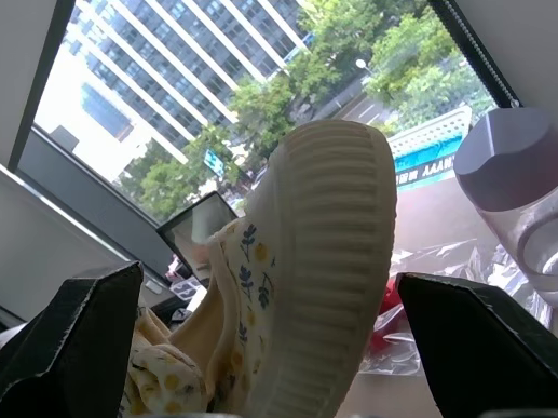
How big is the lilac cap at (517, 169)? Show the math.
Physical span ~ 6.3 cm
Endpoints: (479, 121), (540, 197)
Span in the image = sqrt((540 - 479)**2 + (197 - 121)**2) = 97 px
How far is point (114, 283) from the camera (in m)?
0.081
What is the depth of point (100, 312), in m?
0.072
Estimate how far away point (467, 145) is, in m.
0.275
